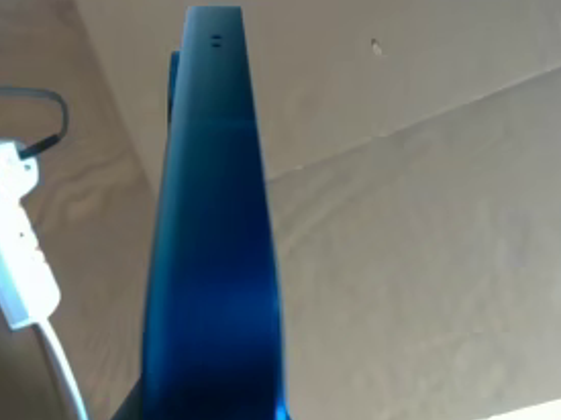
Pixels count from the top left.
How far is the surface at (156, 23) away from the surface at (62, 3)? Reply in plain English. The distance is about 134 mm.
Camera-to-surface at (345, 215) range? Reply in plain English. Around 930 mm.
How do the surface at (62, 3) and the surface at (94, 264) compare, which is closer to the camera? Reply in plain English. The surface at (94, 264), I think.
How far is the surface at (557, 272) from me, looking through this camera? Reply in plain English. The surface at (557, 272) sits about 894 mm away.
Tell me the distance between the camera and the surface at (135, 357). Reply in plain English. Looks like 738 mm.
